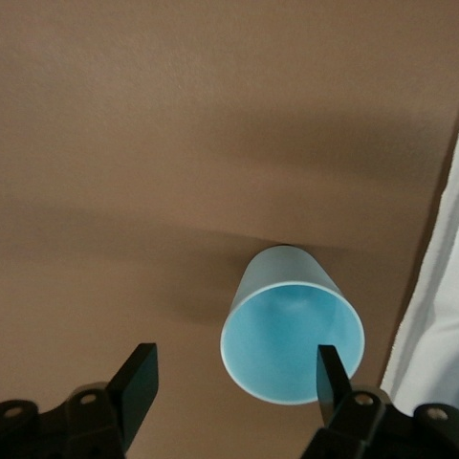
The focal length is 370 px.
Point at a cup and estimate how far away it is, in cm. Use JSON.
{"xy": [289, 310], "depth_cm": 27.9}
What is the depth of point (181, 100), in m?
0.23
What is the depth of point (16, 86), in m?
0.23
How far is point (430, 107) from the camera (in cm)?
23.8
